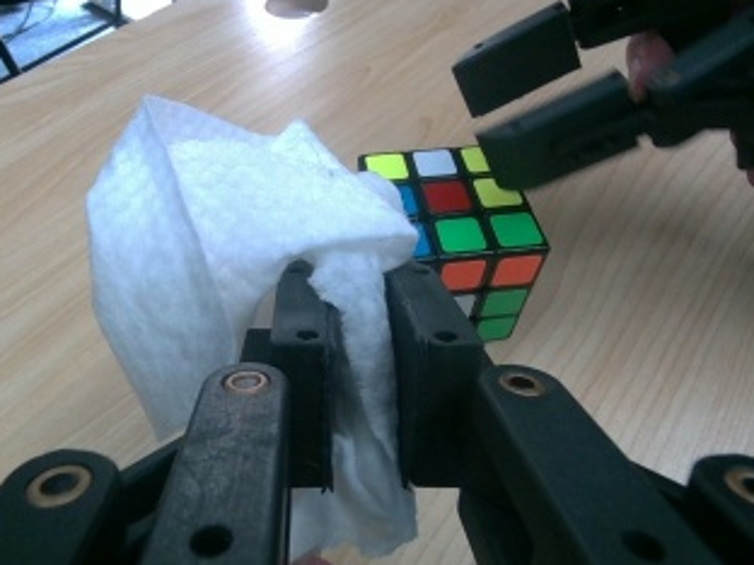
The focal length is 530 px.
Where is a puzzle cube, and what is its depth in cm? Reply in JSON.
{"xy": [484, 247], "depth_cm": 16.8}
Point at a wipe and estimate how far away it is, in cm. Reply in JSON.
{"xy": [221, 201], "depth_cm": 9.4}
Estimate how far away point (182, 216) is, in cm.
9.3
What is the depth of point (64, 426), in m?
0.199
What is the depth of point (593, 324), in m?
0.214
